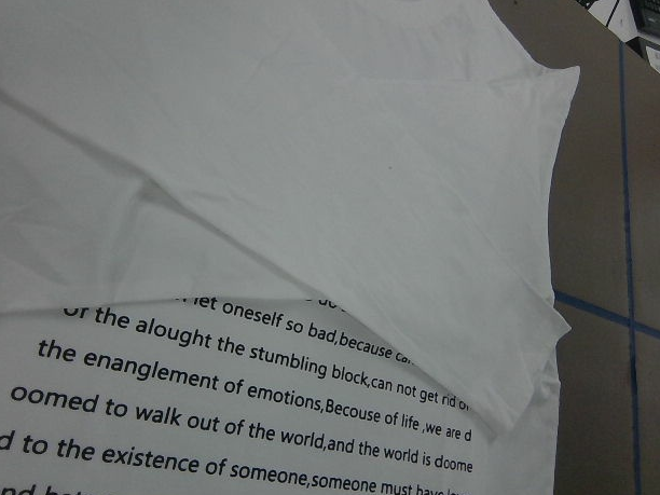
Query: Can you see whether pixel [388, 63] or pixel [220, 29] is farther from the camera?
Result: pixel [388, 63]
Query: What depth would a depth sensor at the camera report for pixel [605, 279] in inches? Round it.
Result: 22
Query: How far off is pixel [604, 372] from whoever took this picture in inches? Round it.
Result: 20
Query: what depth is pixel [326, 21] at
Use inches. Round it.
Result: 16
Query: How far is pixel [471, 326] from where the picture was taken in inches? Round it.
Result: 16
